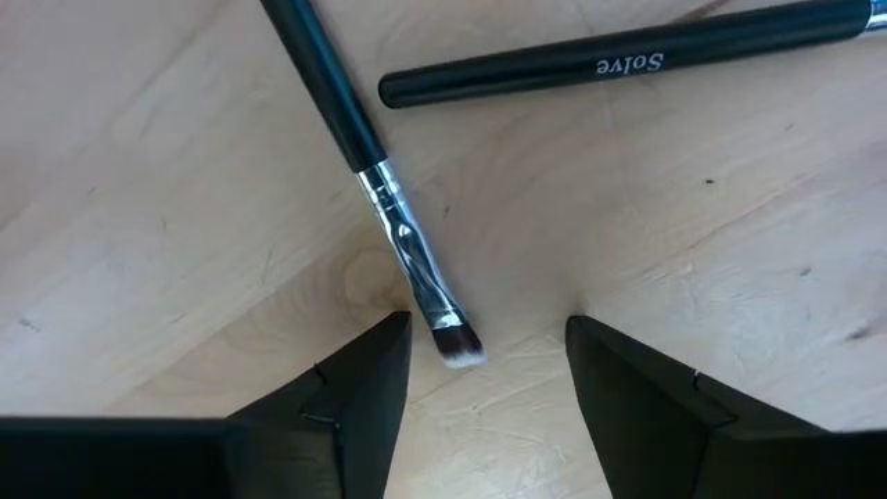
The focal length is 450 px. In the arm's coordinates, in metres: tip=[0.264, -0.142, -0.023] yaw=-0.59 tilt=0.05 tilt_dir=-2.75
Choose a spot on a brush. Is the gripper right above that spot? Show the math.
Brush: pixel (327, 85)
Where the gripper would land: (489, 332)
Offset right in the picture ~ -0.030 m
Offset up in the picture ~ 0.057 m
Picture right, in the arm's axes = (cos(yaw), sin(yaw)) = (cos(-0.59), sin(-0.59)) = (0.831, -0.556)
Picture up, in the arm's axes = (-sin(yaw), cos(yaw)) = (0.556, 0.831)
Move = offset right * picture right + offset up * picture up = -0.030 * (0.831, -0.556) + 0.057 * (0.556, 0.831) = (0.007, 0.064) m
Goal = tip + move = (0.264, -0.142) + (0.007, 0.064) = (0.271, -0.078) m
Distance to move = sqrt(0.007**2 + 0.064**2) = 0.064 m
Lined up (within 0.02 m)? 0.064 >= 0.02, so no
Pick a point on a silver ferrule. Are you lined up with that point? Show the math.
Silver ferrule: pixel (438, 307)
Where the gripper would land: (489, 332)
Offset right in the picture ~ -0.012 m
Offset up in the picture ~ 0.014 m
Picture right, in the arm's axes = (cos(yaw), sin(yaw)) = (cos(-0.59), sin(-0.59)) = (0.831, -0.556)
Picture up, in the arm's axes = (-sin(yaw), cos(yaw)) = (0.556, 0.831)
Move = offset right * picture right + offset up * picture up = -0.012 * (0.831, -0.556) + 0.014 * (0.556, 0.831) = (-0.002, 0.018) m
Goal = tip + move = (0.264, -0.142) + (-0.002, 0.018) = (0.262, -0.124) m
Distance to move = sqrt((-0.002)**2 + 0.018**2) = 0.018 m
Lined up (within 0.02 m)? 0.018 < 0.02, so yes
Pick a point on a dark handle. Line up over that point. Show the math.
Dark handle: pixel (657, 49)
Where the gripper would land: (489, 332)
Offset right in the picture ~ 0.024 m
Offset up in the picture ~ 0.062 m
Picture right, in the arm's axes = (cos(yaw), sin(yaw)) = (cos(-0.59), sin(-0.59)) = (0.831, -0.556)
Picture up, in the arm's axes = (-sin(yaw), cos(yaw)) = (0.556, 0.831)
Move = offset right * picture right + offset up * picture up = 0.024 * (0.831, -0.556) + 0.062 * (0.556, 0.831) = (0.054, 0.038) m
Goal = tip + move = (0.264, -0.142) + (0.054, 0.038) = (0.318, -0.104) m
Distance to move = sqrt(0.054**2 + 0.038**2) = 0.066 m
Lined up already (within 0.02 m)? 0.066 >= 0.02, so no
